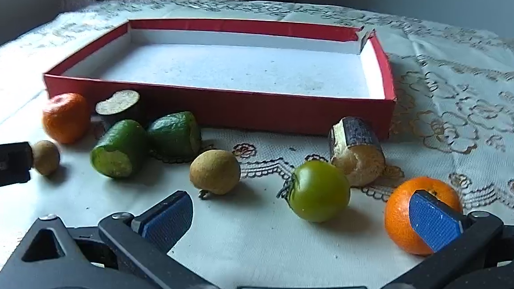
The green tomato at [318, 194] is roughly 3 cm across.
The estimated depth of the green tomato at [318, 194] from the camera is 17 cm.
